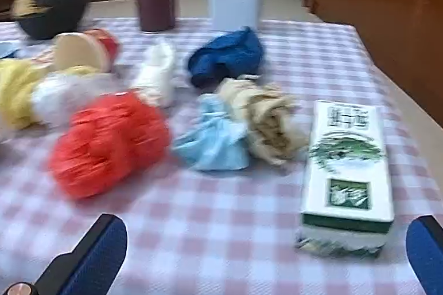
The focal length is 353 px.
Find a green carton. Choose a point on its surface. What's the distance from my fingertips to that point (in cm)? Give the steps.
Where the fingertips would meet: pixel (269, 214), depth: about 12.9 cm
Green carton: pixel (346, 168), depth: about 21.7 cm
Ahead = object depth - fingertip depth = 21.7 - 12.9 = 8.8 cm
Right of the fingertips: about 5.0 cm
Down from the fingertips: about -0.5 cm
Straight-line distance = sqrt(ahead^2 + right^2 + down^2) = sqrt(8.8^2 + 5.0^2 + (-0.5)^2) = 10.1 cm
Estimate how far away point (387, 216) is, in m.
0.182
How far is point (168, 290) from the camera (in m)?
0.176
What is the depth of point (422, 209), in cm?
23.5
